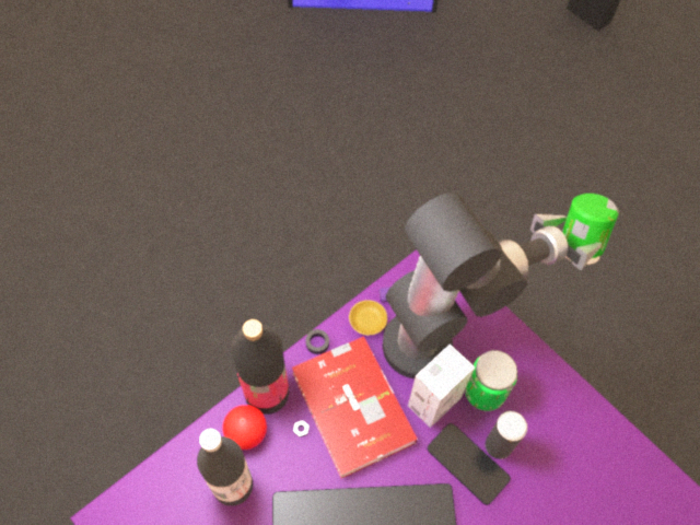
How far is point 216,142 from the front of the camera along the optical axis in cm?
272.4

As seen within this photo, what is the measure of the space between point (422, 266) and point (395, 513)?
0.473m

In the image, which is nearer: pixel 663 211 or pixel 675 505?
pixel 675 505

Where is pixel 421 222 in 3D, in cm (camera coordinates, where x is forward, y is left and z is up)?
(116.9, -11.2, 6.2)

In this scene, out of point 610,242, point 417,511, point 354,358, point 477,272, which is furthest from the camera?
point 610,242

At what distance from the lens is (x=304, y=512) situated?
1.363 m

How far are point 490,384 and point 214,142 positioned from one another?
5.510ft

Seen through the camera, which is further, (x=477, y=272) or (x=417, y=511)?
(x=417, y=511)

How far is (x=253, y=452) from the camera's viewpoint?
1427 mm

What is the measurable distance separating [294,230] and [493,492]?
4.442 ft

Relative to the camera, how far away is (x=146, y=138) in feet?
8.947

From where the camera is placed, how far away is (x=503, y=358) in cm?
140.1

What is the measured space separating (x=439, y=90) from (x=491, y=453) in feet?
5.841

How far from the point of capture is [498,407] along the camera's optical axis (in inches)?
57.84

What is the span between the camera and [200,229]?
8.336 feet

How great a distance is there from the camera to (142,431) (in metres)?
2.194

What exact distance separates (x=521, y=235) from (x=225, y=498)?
61.39 inches

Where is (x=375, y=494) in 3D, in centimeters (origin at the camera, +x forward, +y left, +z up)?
(138.1, -4.7, -42.9)

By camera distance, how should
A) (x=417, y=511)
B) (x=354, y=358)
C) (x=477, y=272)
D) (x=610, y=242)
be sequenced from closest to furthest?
(x=477, y=272) → (x=417, y=511) → (x=354, y=358) → (x=610, y=242)

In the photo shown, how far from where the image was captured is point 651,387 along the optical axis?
2.294 meters

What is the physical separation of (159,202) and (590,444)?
5.573 ft

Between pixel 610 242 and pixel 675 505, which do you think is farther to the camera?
pixel 610 242

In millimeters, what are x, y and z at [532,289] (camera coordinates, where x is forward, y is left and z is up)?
(2454, -598, -88)
